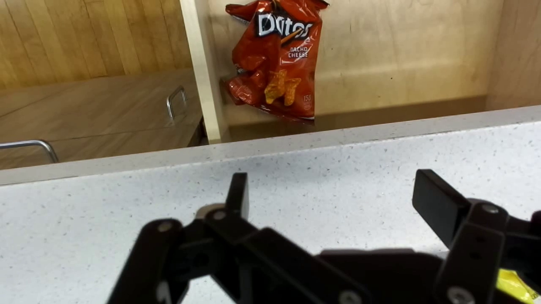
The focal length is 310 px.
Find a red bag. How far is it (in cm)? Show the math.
Pixel: (275, 51)
Edge pixels: (233, 50), (316, 61)
Span in pixels = √((316 - 233)² + (61 - 50)²) = 84 px
Real span ≈ 9.4 cm
Depth = focal length × real span / span in pixels = 310 × 9.4 / 84 = 34.7 cm
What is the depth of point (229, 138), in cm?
38.3
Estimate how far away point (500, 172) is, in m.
0.271
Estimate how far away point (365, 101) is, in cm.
40.4
